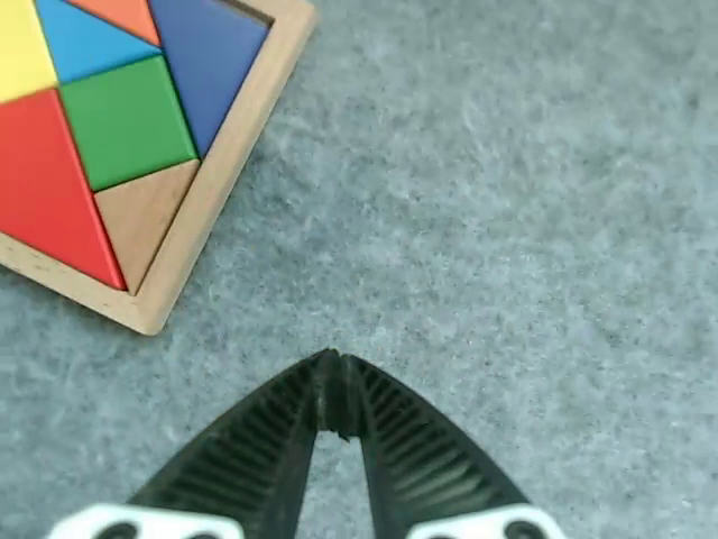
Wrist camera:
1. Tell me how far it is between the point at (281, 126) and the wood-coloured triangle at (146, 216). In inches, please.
Roughly 2 in
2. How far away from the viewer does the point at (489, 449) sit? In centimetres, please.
Roughly 17 cm
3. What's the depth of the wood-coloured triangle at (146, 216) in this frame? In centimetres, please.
Roughly 16 cm
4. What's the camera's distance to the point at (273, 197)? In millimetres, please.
Roughly 173 mm
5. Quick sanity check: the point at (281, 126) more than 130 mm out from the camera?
Yes
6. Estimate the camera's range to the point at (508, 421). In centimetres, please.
Roughly 17 cm
